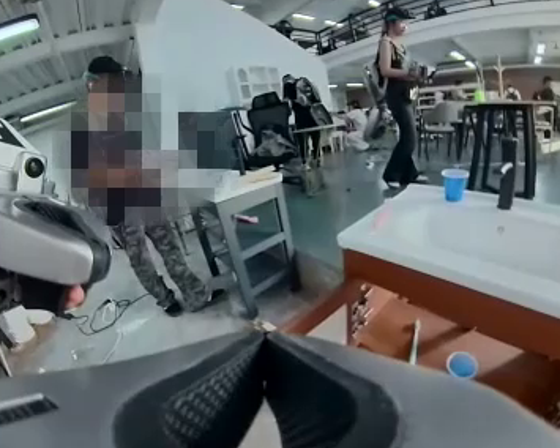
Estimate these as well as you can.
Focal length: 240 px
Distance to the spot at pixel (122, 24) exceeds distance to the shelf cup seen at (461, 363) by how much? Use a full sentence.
Seen from the camera, the spot at pixel (122, 24) lies further off than the shelf cup seen at (461, 363) by about 170 centimeters.
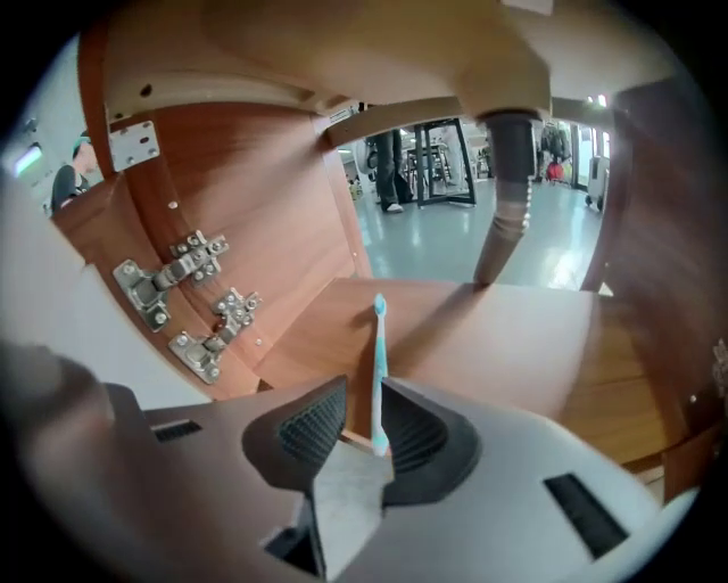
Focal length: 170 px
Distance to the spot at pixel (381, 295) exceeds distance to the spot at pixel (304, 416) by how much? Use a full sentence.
Seen from the camera, the spot at pixel (381, 295) lies further off than the spot at pixel (304, 416) by about 18 centimeters.
